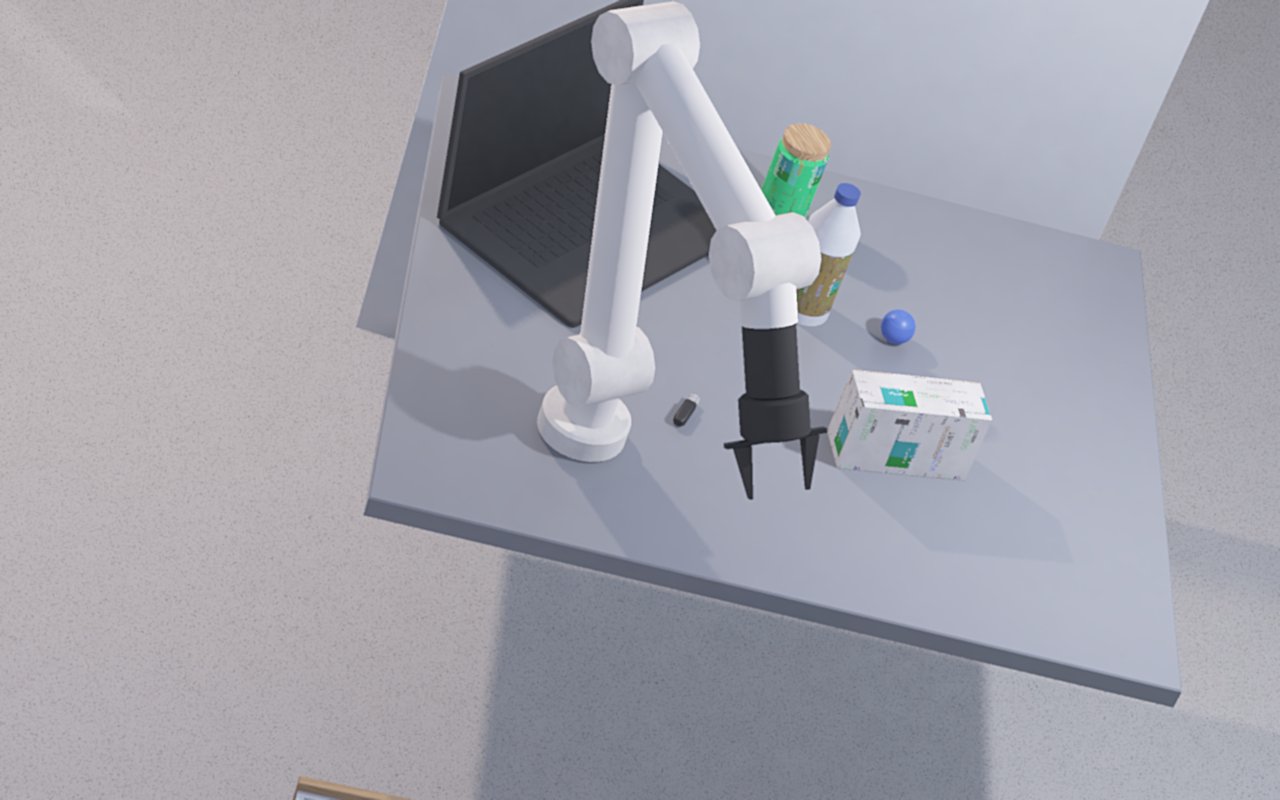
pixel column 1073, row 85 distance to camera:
14.9ft
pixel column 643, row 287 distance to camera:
13.4ft
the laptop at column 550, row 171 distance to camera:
13.8ft
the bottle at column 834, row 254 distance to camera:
13.3ft
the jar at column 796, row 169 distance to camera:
13.8ft
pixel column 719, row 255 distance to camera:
11.5ft
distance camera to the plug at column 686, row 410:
12.9ft
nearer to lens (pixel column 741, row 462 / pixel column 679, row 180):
pixel column 741, row 462
